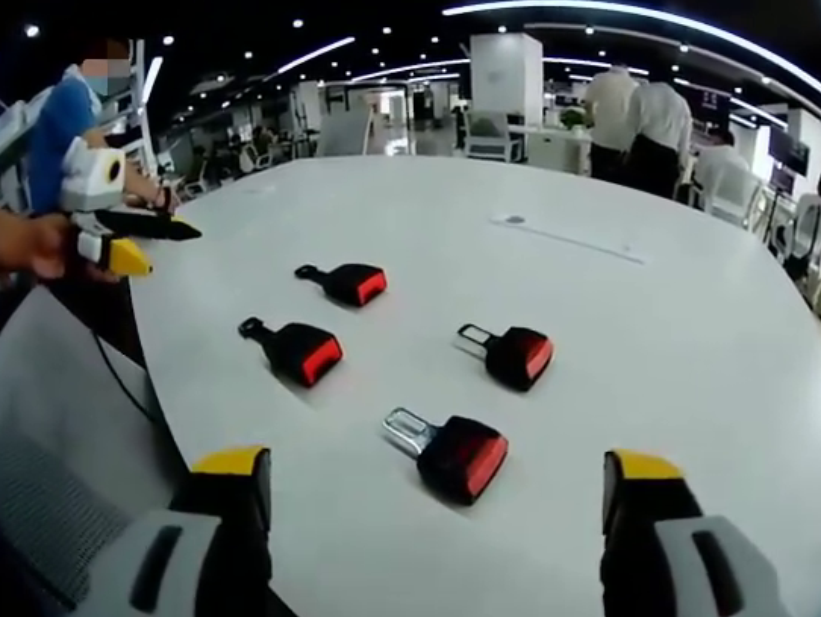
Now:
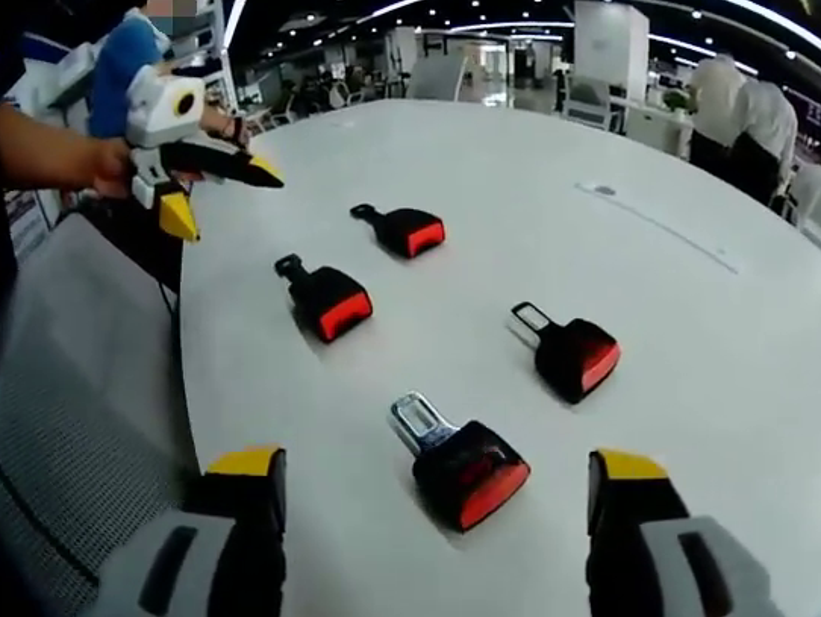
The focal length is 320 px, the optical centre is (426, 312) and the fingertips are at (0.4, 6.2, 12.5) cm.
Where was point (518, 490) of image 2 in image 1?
[505, 458]
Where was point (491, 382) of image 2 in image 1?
[455, 389]
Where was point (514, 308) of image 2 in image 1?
[459, 330]
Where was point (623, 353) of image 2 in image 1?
[555, 345]
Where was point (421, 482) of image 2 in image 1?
[425, 474]
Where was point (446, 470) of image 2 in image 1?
[443, 454]
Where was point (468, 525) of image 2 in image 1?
[476, 494]
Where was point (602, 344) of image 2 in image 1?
[537, 343]
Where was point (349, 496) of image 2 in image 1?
[365, 502]
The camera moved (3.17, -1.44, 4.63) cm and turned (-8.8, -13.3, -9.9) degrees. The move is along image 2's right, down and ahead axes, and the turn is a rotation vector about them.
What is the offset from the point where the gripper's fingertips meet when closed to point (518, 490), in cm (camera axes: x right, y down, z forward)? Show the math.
Match in image 1: (505, 458)
Lens distortion: too large to triangulate
Estimated depth ~ 15.3 cm
Right of the camera ~ 5.1 cm
Down from the camera ~ 9.9 cm
Offset = (right, down, depth) - fingertips = (5.1, 9.9, 15.3) - (0.4, 6.2, 12.5) = (4.7, 3.7, 2.8) cm
Between the fingers? no
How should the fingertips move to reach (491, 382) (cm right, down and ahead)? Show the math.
Match in image 1: (455, 389)
Lens distortion: small
Without the rotation = (455, 389) rotated by (8.8, 13.3, 9.9) degrees = (521, 351)
Parallax in y = 351 - 382 = -31 px
Pixels from centre = 351 - 312 = 39 px
Depth = (focal length * move down - pixels from centre * move ahead) / parallax = (320 * (-1.44) - 39 * 4.63) / (-31) = (-460.8 - 180.57) / (-31) = -641.37 / (-31) = 20.7 cm
Right of the camera ~ 4.3 cm
Down from the camera ~ 4.7 cm
Offset = (right, down, depth) - fingertips = (4.3, 4.7, 20.7) - (0.4, 6.2, 12.5) = (3.9, -1.5, 8.2) cm
Between the fingers? no
